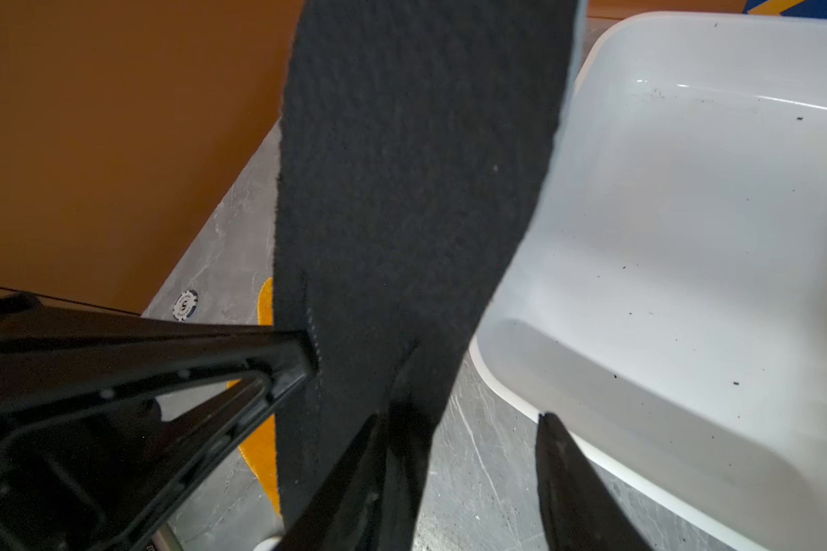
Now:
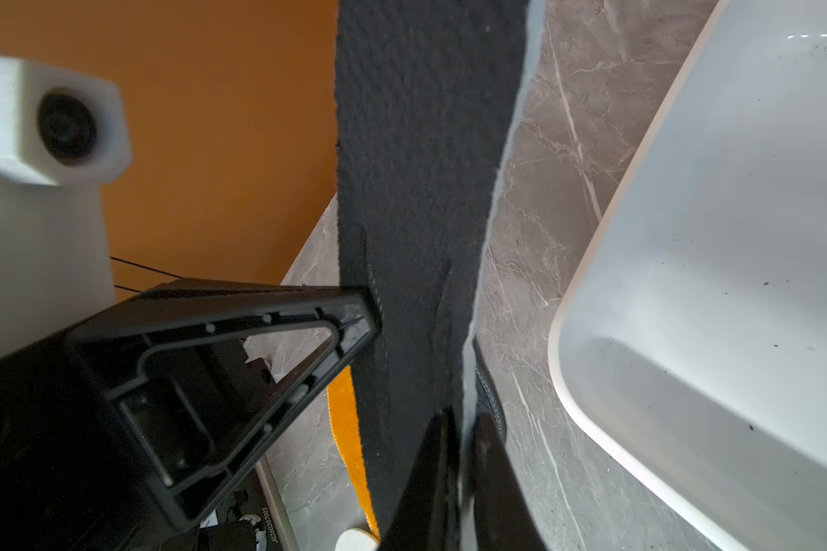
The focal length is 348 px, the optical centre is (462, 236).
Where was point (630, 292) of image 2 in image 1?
[530, 279]
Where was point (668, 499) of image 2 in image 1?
hidden
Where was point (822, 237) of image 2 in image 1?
[659, 232]
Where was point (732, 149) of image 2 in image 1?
[602, 163]
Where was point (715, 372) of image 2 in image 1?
[592, 338]
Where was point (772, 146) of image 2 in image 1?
[628, 163]
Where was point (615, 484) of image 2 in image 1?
[521, 439]
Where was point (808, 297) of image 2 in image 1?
[650, 276]
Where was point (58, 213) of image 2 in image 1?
moved
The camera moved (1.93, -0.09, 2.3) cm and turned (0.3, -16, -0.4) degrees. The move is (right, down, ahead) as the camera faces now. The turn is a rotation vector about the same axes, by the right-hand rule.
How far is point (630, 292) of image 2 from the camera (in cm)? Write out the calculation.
Match in image 1: (530, 279)
Lens distortion: small
Corrected for the turn = (530, 279) rotated by (-0.3, 16, 0.4) degrees = (639, 286)
Parallax in x = 639 − 630 = 9 px, too small to triangulate
Estimated depth ≈ 27.6 cm
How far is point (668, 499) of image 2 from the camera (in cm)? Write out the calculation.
Match in image 1: hidden, so can't triangulate
Estimated depth ≈ 17.1 cm
